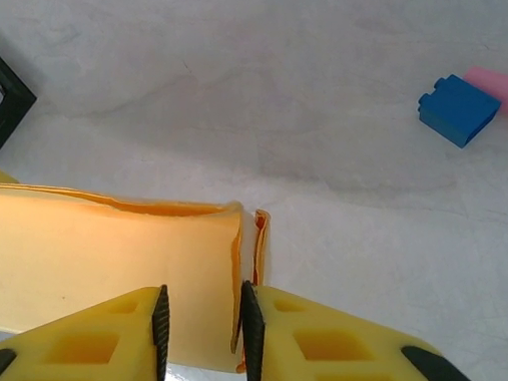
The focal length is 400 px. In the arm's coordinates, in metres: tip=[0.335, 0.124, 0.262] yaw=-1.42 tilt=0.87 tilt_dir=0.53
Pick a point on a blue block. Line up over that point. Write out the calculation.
Blue block: pixel (456, 110)
Where the gripper would land: (223, 305)
Error right in the image ≈ 0.103 m
Error up in the image ≈ 0.125 m
Image right, in the arm's axes = (cos(yaw), sin(yaw)) = (cos(-1.42), sin(-1.42)) = (0.150, -0.989)
Image up, in the arm's axes = (-sin(yaw), cos(yaw)) = (0.989, 0.150)
Move = error right × image right + error up × image up = 0.103 × (0.150, -0.989) + 0.125 × (0.989, 0.150) = (0.139, -0.083) m
New position = tip + move = (0.335, 0.124) + (0.139, -0.083) = (0.474, 0.041) m
Distance to move = √(0.139² + (-0.083)²) = 0.162 m
Lined up already (within 0.02 m)? 0.162 ≥ 0.02, so no
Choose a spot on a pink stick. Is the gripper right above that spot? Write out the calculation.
Pink stick: pixel (499, 90)
Where the gripper would land: (223, 305)
Error right in the image ≈ 0.133 m
Error up in the image ≈ 0.139 m
Image right, in the arm's axes = (cos(yaw), sin(yaw)) = (cos(-1.42), sin(-1.42)) = (0.150, -0.989)
Image up, in the arm's axes = (-sin(yaw), cos(yaw)) = (0.989, 0.150)
Move = error right × image right + error up × image up = 0.133 × (0.150, -0.989) + 0.139 × (0.989, 0.150) = (0.157, -0.111) m
New position = tip + move = (0.335, 0.124) + (0.157, -0.111) = (0.492, 0.013) m
Distance to move = √(0.157² + (-0.111)²) = 0.192 m
Lined up (within 0.02 m)? 0.192 ≥ 0.02, so no
